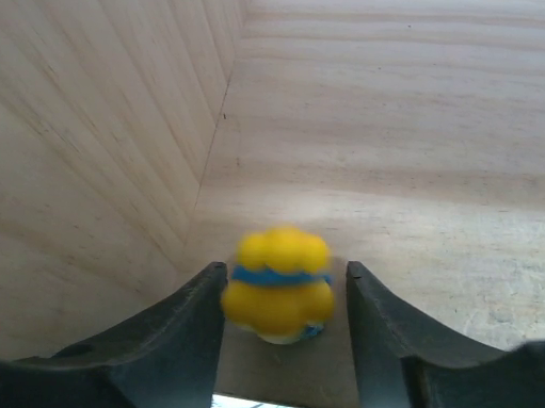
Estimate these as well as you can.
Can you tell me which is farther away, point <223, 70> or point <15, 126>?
point <223, 70>
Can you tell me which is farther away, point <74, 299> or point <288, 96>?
point <288, 96>
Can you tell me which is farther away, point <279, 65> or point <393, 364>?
point <279, 65>
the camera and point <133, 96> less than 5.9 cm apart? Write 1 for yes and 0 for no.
0
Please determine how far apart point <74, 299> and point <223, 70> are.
12.4 cm
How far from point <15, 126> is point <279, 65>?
13.9 cm
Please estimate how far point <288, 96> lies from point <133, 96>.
8.7 cm
